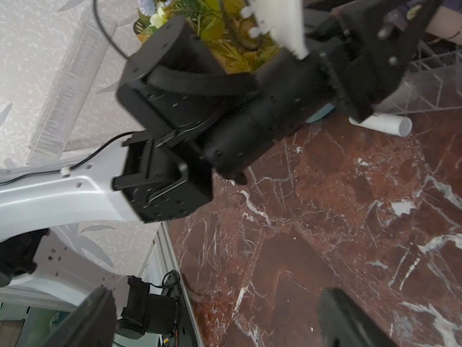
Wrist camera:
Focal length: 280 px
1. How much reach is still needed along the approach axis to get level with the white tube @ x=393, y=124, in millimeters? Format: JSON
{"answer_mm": 201}
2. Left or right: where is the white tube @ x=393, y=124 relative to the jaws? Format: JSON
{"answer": "right"}
